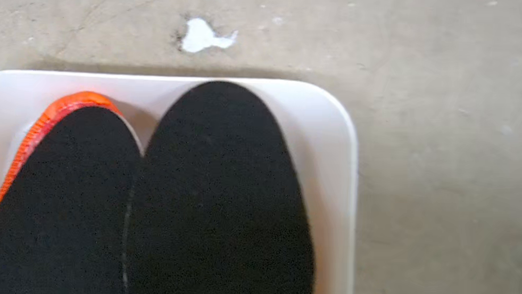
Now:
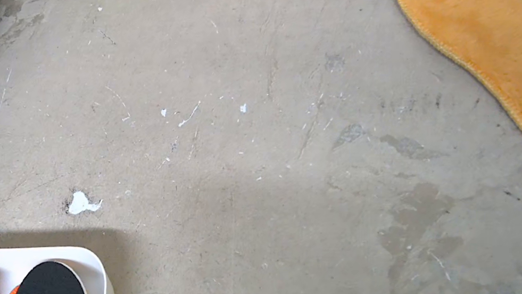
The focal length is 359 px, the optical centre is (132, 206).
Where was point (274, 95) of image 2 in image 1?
out of view
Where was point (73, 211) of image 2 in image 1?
[190, 47]
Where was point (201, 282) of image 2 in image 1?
[406, 151]
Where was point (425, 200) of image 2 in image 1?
out of view
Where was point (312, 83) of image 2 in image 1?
out of view
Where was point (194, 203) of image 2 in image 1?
[388, 38]
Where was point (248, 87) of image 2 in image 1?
out of view
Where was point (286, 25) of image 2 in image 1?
out of view
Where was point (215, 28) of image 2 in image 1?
out of view
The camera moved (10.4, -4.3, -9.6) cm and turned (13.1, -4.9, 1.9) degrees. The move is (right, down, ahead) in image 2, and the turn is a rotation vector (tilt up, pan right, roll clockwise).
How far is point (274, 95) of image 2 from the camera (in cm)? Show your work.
In image 1: out of view, so can't triangulate
Depth: about 31.3 cm
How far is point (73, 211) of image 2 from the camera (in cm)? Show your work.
In image 1: (190, 47)
Lens distortion: small, but non-square pixels can throw off triangulation
Depth: about 31.9 cm
